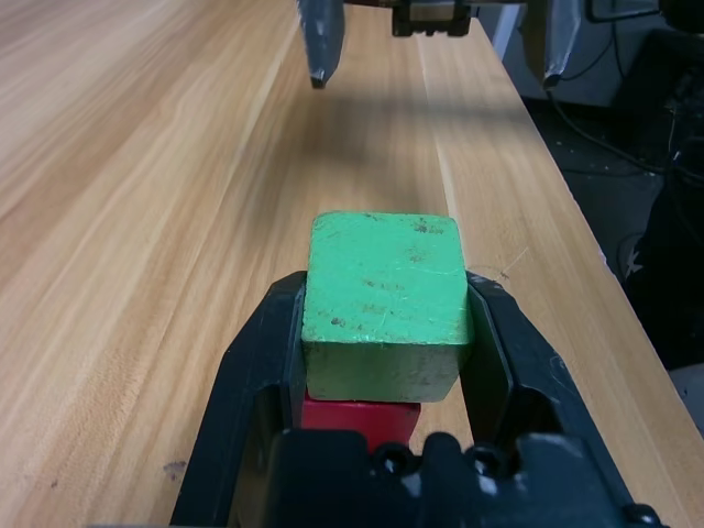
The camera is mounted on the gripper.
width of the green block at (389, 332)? Roughly 40 mm
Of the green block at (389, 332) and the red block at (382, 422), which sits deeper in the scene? The red block
